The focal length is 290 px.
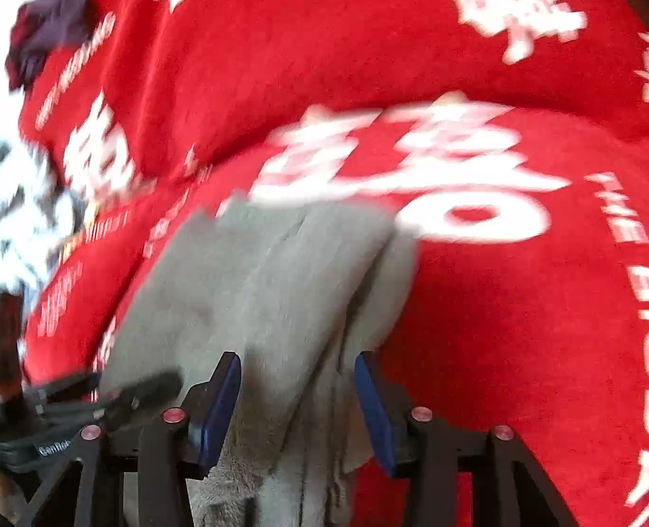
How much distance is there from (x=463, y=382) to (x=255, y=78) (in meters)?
0.410

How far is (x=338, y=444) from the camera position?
12.4 centimetres

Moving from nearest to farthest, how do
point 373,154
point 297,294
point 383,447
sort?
point 383,447 → point 297,294 → point 373,154

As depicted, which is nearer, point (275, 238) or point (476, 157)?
point (275, 238)

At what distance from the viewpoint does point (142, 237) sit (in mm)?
453

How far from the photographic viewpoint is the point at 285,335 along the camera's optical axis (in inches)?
5.68

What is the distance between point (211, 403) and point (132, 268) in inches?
16.79

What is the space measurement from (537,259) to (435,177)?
125 millimetres

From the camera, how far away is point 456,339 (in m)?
0.156

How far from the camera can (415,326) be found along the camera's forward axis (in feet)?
0.558

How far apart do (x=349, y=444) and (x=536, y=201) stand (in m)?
0.230

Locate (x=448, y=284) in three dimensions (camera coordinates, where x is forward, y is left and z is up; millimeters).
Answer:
(178, -81, -12)

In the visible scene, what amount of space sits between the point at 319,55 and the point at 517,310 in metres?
0.340

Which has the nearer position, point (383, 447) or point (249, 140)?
point (383, 447)

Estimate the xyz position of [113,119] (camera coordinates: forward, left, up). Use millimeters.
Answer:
(431, 423, 313)

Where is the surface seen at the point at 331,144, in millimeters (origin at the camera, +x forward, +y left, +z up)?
(374, -12, 162)

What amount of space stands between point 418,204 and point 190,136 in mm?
404

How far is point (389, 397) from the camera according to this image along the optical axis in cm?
8.6

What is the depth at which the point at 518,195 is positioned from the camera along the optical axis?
0.671 feet

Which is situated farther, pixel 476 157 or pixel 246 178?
pixel 246 178

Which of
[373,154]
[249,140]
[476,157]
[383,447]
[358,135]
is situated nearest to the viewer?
[383,447]

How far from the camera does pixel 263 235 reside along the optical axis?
214 millimetres

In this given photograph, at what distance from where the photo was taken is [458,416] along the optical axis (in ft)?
0.429
